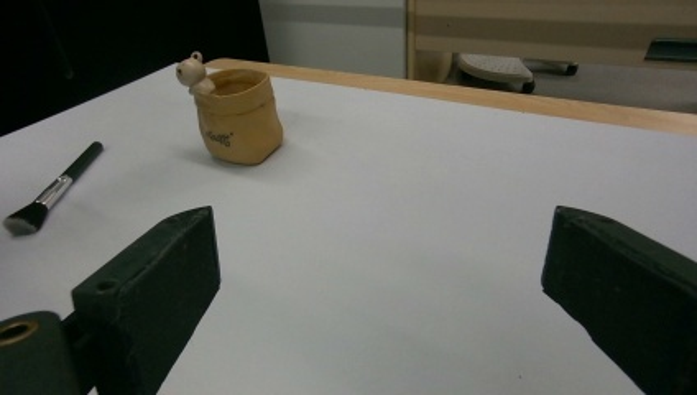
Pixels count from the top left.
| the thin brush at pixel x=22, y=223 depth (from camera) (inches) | 12.2 |
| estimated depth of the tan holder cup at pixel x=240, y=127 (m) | 0.339 |
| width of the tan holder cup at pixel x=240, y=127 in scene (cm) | 7.9 |
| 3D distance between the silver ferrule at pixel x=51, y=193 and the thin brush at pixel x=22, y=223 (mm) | 44 |
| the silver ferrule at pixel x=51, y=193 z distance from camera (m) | 0.345 |
